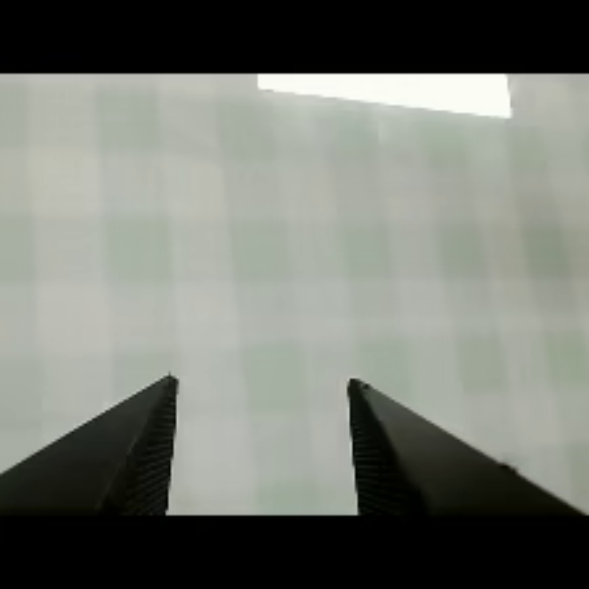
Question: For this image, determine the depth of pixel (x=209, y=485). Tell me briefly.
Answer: I'd estimate 14.1in.

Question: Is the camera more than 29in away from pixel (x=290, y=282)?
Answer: no

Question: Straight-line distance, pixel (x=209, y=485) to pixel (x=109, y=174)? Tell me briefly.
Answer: Best guess: 7.6in.

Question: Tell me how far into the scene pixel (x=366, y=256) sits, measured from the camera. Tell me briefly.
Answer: 16.8in, roughly.

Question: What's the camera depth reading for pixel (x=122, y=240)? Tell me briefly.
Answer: Somewhere near 14.7in.

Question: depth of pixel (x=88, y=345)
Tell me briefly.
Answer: That's 13.9in.

